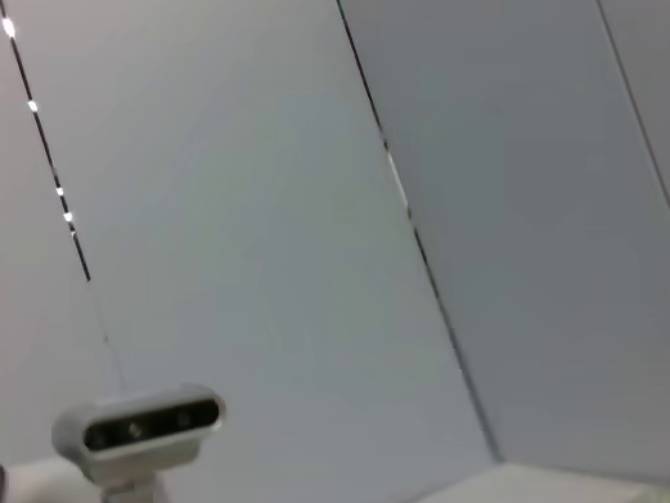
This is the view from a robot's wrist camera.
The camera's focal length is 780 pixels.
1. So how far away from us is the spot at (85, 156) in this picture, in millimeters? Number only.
916
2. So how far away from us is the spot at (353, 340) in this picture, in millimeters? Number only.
971
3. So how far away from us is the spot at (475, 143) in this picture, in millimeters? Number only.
849
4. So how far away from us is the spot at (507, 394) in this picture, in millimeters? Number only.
941
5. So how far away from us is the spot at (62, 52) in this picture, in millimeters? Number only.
928
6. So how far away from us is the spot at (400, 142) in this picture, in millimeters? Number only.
990
